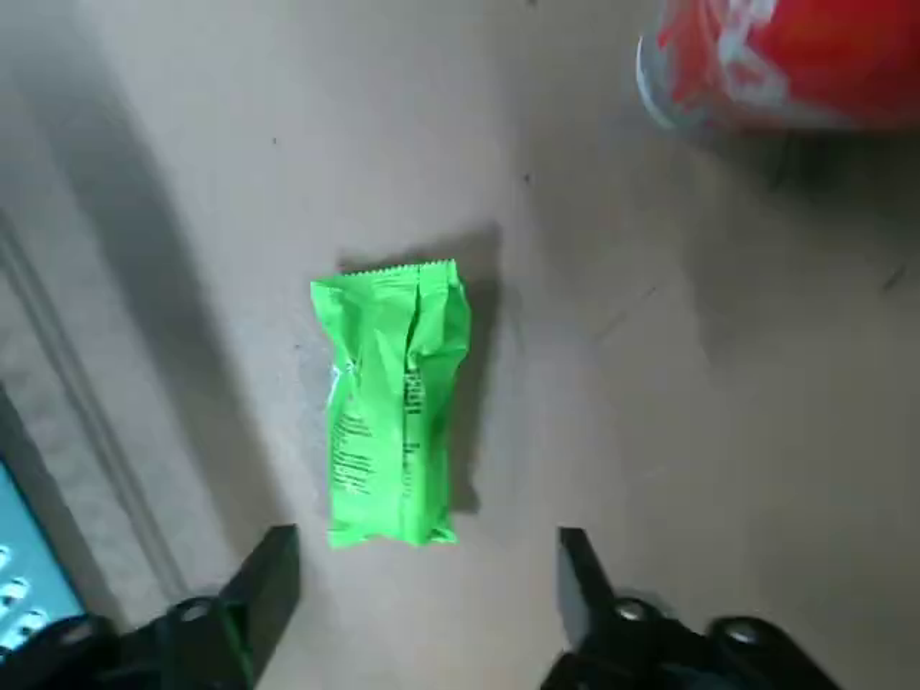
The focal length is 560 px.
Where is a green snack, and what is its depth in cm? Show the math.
Position in the image: (391, 401)
Edge pixels: (388, 268), (408, 542)
Span in the image = √((408 - 388)² + (542 - 268)²) = 275 px
True span ≈ 10.5 cm
Depth = focal length × true span / span in the image = 560 × 10.5 / 275 = 21.4 cm
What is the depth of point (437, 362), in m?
0.198
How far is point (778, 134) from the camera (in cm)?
18.1
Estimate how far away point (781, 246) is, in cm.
19.2
